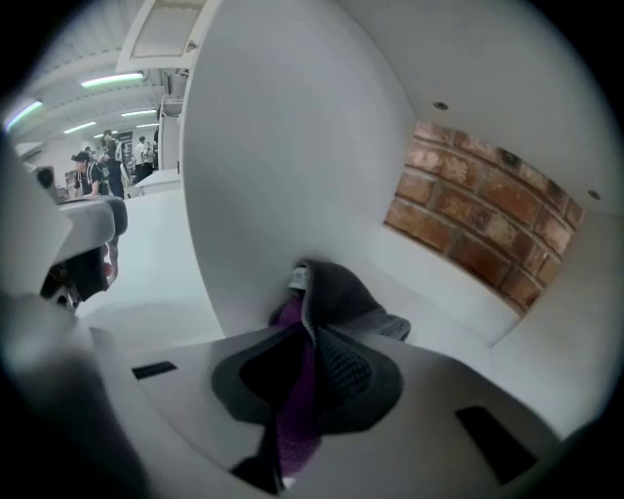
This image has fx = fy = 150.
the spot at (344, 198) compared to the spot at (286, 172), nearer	spot at (286, 172)
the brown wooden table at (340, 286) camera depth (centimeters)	Brown wooden table not visible.
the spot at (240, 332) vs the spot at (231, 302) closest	spot at (231, 302)
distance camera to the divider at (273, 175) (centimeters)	6
